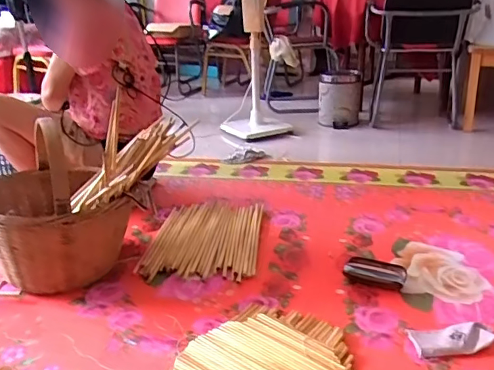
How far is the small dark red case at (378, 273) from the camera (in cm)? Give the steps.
Edges: (343, 266), (406, 279)
Real span ≈ 17.1 cm
Span in pixels = √((406 − 343)² + (279 − 266)²) = 64 px
Focal length ≈ 490 px
Depth = focal length × real span ÷ span in pixels = 490 × 17.1 ÷ 64 = 130.9 cm
